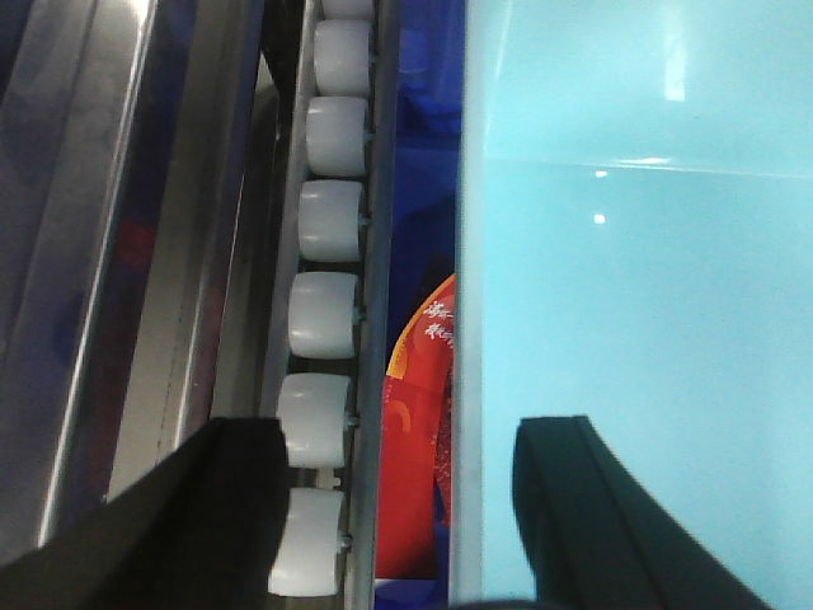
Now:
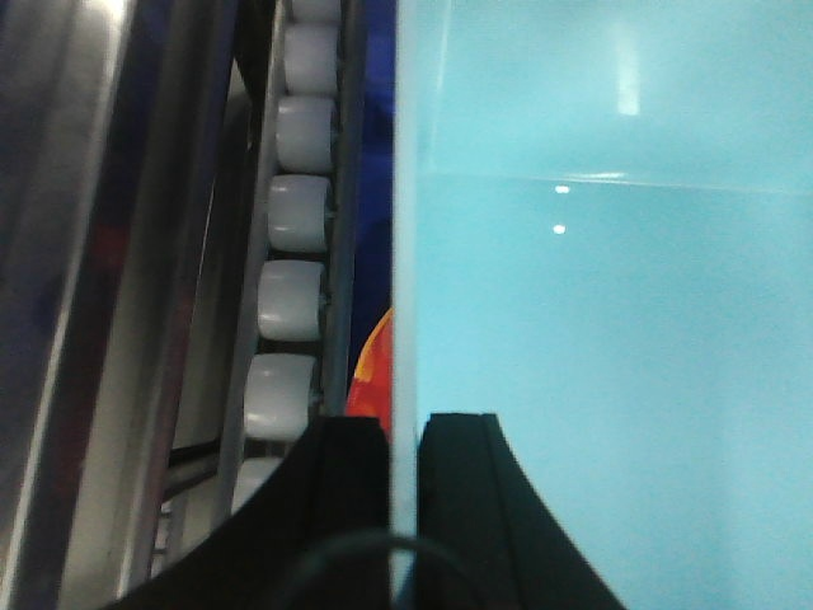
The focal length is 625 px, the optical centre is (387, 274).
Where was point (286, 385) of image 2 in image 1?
[319, 408]
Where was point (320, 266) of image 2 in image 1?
[354, 277]
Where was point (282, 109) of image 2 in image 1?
[312, 111]
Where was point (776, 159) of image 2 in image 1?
out of view
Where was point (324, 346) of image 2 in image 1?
[359, 364]
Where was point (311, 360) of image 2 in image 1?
[346, 380]
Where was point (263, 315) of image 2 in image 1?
[294, 332]
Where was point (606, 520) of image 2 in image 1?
hidden
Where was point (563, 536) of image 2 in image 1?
on the gripper
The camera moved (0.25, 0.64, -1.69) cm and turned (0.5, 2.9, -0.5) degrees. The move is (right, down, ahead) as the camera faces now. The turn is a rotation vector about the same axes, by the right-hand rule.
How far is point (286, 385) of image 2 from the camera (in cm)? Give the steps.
Match in image 1: (319, 408)
Lens distortion: small
With the camera's turn undone = (319, 408) rotated by (-0.5, -2.9, 0.5) degrees = (285, 414)
Shift in y = 414 - 385 = 29 px
Pixels from centre = 414 - 274 = 140 px
Depth = (focal length * move down - pixels from centre * move ahead) / shift = (625 * 0.64 - 140 * (-1.69)) / 29 = (400 - (-236.6)) / 29 = 636.6 / 29 = 22.0 cm
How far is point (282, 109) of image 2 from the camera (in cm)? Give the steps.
Match in image 1: (312, 111)
Lens distortion: small
With the camera's turn undone = (312, 111) rotated by (-0.5, -2.9, 0.5) degrees = (281, 115)
Shift in y = 115 - 109 = 6 px, too small to triangulate
Estimated depth ~ 25.9 cm
